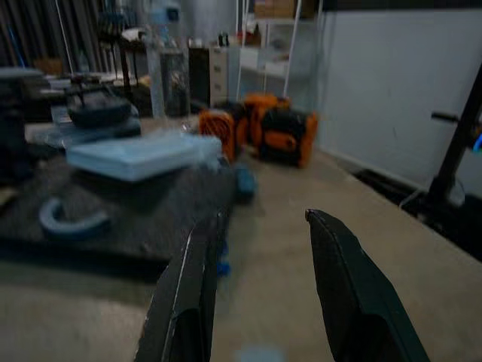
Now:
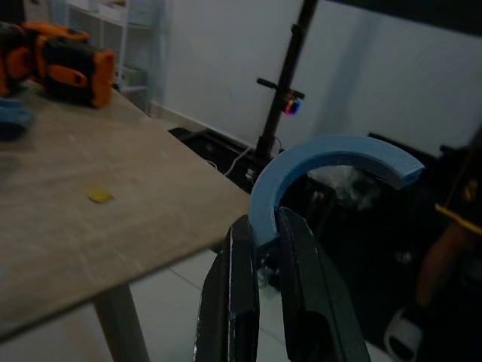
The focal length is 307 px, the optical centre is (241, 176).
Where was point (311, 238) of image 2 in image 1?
on the gripper
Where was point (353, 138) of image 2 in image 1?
out of view
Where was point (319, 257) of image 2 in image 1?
on the gripper
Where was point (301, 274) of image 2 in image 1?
on the gripper
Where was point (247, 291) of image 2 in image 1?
on the gripper
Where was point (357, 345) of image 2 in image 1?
on the gripper
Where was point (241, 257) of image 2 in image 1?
on the gripper
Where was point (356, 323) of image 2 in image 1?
on the gripper
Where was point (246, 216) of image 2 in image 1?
on the gripper
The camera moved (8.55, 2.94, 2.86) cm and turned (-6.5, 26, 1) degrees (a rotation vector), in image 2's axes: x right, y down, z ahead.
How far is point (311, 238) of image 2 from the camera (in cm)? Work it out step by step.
Match in image 1: it moves with the camera, so can't triangulate
Depth ≈ 8.6 cm
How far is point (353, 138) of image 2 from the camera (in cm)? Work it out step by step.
Match in image 1: out of view, so can't triangulate
Depth ≈ 11.3 cm
